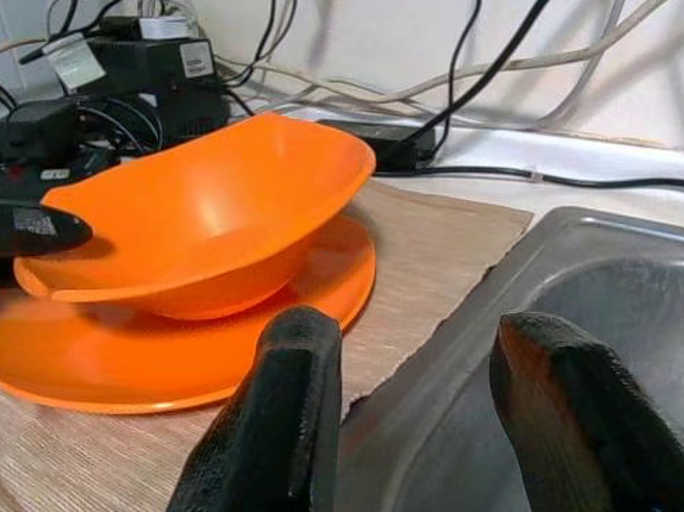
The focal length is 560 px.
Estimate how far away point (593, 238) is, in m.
0.390
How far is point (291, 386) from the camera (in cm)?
7.2
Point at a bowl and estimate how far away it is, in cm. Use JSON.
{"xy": [203, 224], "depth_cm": 36.8}
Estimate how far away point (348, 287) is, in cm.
31.8
